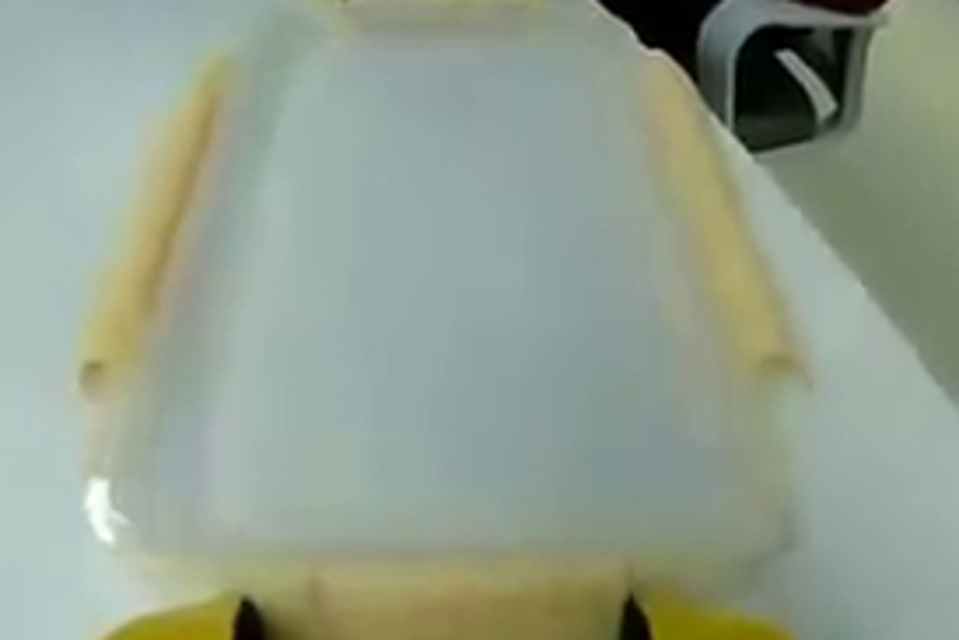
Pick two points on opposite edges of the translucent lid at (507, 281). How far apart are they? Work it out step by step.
Physical size: about 13.3 cm
Edge pixels: (159, 281), (712, 281)
Size in pixels = 712 - 159 = 553 px
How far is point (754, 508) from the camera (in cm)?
13.0
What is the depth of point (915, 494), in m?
0.13
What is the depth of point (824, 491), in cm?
13.5
